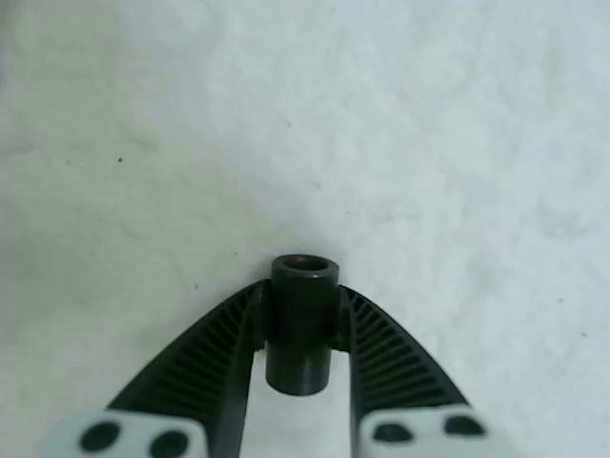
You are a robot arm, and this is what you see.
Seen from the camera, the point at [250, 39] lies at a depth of 4.1 in.
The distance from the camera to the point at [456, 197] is 4.6 in.
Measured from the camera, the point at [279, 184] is 4.5 in away.
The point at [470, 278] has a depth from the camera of 4.9 in.
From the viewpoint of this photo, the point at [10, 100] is 4.2 in away.
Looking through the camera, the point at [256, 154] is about 4.4 in away.
